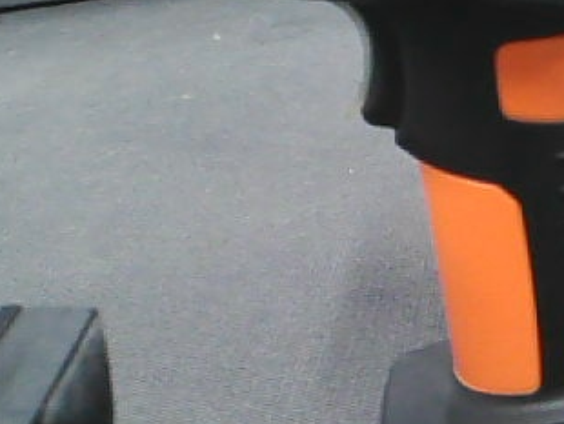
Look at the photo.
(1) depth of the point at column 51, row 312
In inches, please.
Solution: In camera coordinates, the point at column 51, row 312 has a depth of 4.4 inches.
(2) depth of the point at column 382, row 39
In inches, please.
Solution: In camera coordinates, the point at column 382, row 39 has a depth of 8.0 inches.
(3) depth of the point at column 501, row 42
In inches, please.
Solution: In camera coordinates, the point at column 501, row 42 has a depth of 7.5 inches.
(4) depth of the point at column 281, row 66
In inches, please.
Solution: In camera coordinates, the point at column 281, row 66 has a depth of 23.5 inches.
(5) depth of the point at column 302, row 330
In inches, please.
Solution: In camera coordinates, the point at column 302, row 330 has a depth of 13.2 inches.
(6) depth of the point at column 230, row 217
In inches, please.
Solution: In camera coordinates, the point at column 230, row 217 has a depth of 16.7 inches.
